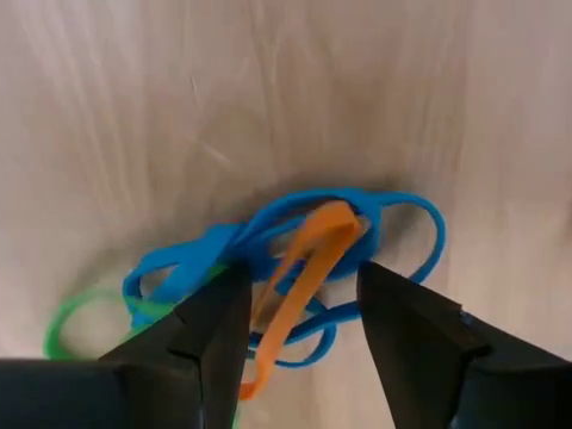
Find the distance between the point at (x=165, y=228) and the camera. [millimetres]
101 millimetres

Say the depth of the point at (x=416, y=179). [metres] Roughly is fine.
0.10 metres

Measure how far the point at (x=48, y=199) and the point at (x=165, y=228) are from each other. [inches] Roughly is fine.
1 inch

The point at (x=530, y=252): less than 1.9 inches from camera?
no

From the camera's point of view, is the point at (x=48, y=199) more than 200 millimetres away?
no

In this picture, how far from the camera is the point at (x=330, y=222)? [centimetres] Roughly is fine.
10 centimetres

